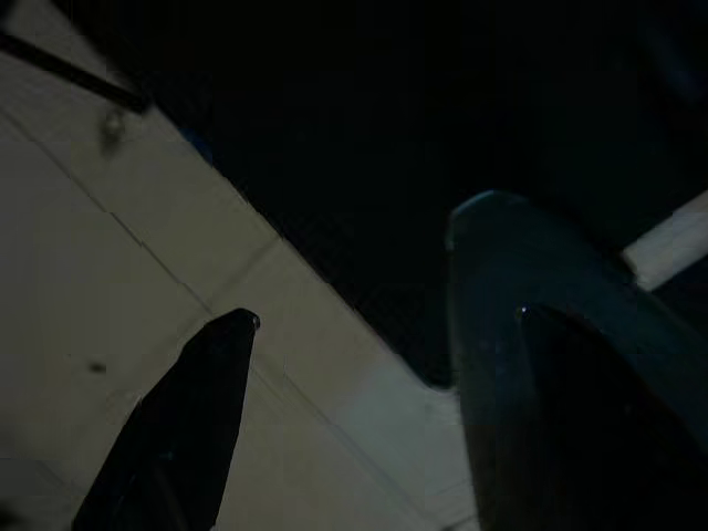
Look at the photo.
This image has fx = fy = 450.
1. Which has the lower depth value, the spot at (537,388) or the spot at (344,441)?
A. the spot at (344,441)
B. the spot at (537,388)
B
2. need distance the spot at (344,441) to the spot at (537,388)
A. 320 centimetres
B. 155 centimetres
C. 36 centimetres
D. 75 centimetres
D
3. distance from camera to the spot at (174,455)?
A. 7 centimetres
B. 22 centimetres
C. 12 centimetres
A
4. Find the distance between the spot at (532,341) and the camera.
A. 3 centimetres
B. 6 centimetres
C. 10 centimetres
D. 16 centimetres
C
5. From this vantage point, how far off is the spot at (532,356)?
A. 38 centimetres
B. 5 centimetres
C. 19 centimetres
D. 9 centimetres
D
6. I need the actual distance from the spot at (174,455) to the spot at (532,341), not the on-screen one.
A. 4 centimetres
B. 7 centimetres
B
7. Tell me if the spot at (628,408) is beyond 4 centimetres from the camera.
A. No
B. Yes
B
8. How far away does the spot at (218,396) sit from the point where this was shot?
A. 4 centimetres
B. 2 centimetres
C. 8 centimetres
C
